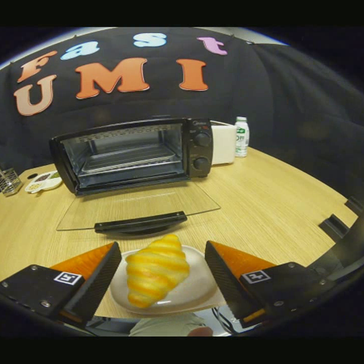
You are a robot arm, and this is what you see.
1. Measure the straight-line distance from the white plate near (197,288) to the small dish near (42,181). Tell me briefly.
22.7 inches or so.
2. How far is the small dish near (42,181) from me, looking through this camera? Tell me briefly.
About 16.4 inches.
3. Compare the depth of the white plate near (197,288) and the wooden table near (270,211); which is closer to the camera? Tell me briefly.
Should be the white plate.
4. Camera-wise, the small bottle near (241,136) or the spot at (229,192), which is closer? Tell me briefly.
The closer one is the spot at (229,192).
